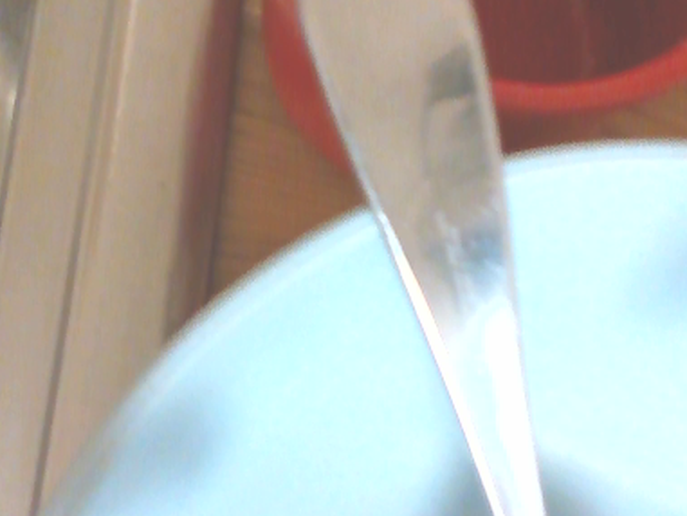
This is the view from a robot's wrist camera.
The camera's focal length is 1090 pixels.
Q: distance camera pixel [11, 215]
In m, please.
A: About 0.22 m.
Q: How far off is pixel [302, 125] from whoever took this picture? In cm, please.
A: About 25 cm from the camera.
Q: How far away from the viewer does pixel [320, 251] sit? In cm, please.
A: I'd say 14 cm.
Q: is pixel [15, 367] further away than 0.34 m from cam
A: no
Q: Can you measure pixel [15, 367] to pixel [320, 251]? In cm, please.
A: I get 10 cm.
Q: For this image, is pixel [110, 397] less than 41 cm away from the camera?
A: yes
